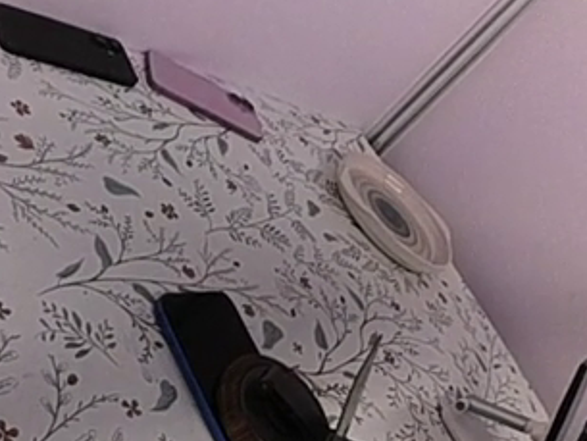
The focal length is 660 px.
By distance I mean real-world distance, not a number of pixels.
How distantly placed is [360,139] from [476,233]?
0.22 meters

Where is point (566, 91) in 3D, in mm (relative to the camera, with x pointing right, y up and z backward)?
(381, 181, -851)

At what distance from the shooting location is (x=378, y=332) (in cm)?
61.2

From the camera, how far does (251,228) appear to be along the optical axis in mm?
579

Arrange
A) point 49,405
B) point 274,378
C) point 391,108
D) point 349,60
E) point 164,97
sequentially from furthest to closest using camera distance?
point 391,108, point 349,60, point 164,97, point 274,378, point 49,405

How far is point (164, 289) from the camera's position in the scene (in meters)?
0.44

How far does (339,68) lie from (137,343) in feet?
1.87

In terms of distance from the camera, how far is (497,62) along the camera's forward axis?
3.022ft

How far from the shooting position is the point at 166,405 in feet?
1.22

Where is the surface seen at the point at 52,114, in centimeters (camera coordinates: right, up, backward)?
(-18.9, 8.5, -49.0)

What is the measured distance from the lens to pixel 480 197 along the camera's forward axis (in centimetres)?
91.7

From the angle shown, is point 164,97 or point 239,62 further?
point 239,62

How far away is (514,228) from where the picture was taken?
2.886 feet

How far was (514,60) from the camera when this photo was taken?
2.963ft

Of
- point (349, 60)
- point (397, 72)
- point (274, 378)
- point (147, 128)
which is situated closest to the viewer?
point (274, 378)

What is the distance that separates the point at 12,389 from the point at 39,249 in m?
0.11

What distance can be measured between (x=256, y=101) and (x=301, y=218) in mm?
202

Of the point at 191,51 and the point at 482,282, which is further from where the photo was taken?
the point at 482,282

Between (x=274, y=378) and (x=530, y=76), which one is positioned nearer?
(x=274, y=378)

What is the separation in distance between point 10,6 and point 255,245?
1.028 ft

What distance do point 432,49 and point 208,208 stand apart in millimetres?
519

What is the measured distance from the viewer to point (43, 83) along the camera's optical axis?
50.9 cm

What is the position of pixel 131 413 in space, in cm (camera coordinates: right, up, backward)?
(-9.1, -10.8, -35.1)
